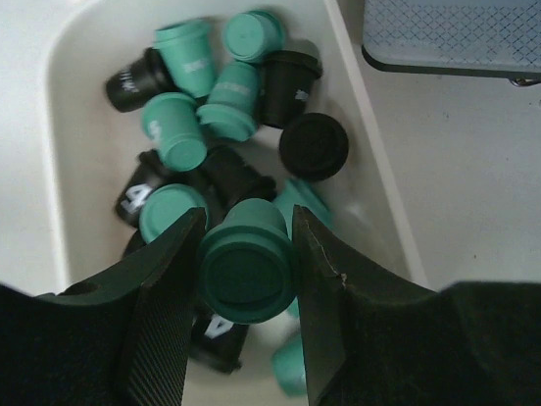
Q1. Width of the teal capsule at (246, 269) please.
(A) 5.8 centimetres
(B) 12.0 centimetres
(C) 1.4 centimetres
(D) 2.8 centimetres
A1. D

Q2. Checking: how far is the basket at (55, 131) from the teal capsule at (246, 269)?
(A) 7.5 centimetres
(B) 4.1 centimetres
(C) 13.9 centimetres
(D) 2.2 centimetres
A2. C

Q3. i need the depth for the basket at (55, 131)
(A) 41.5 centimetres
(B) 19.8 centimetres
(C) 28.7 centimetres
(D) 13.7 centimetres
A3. B

